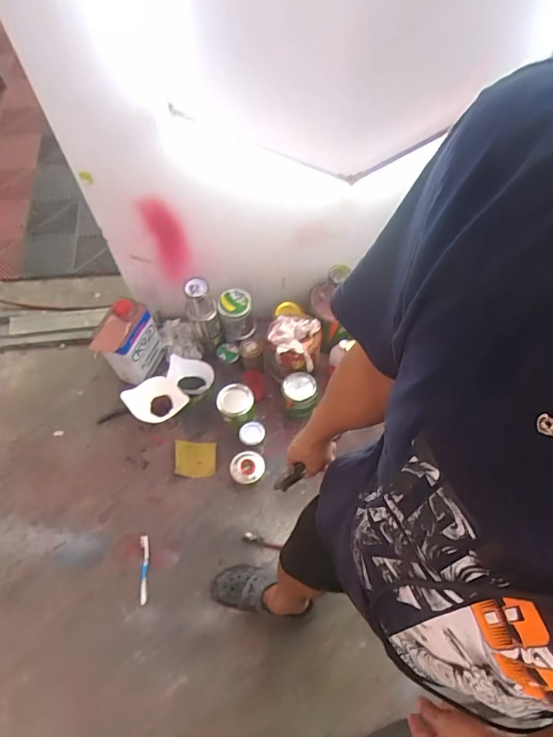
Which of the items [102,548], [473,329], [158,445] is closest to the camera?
[473,329]

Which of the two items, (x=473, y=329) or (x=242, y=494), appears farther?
(x=242, y=494)

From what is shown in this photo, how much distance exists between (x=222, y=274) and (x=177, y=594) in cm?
97.6

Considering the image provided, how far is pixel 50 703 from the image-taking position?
3.398 feet

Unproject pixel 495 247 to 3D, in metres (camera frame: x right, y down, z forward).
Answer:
(0.103, -0.054, 0.215)

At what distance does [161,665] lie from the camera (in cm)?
108.3

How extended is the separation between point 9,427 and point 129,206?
0.828 m

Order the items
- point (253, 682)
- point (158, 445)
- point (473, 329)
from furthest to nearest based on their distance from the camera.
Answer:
1. point (158, 445)
2. point (253, 682)
3. point (473, 329)

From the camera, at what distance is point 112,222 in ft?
4.144

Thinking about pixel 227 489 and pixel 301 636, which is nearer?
pixel 301 636

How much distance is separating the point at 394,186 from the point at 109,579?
1361 mm

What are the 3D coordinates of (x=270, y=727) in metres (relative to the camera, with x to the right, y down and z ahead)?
(-0.016, 0.912, 1.009)

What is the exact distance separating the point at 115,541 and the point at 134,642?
287 mm

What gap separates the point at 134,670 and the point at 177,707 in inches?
5.72

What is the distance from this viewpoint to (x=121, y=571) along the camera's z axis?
123.0cm

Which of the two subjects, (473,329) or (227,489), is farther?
(227,489)

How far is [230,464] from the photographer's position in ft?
4.394

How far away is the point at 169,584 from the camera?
116.8 centimetres

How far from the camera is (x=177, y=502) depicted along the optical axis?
1.330m

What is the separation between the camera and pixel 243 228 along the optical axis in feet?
4.481

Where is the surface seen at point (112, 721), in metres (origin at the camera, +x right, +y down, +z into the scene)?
(-0.403, 0.864, 0.991)

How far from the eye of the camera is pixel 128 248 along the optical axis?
137.4 cm

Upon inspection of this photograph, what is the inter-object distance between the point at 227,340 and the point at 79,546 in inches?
30.57
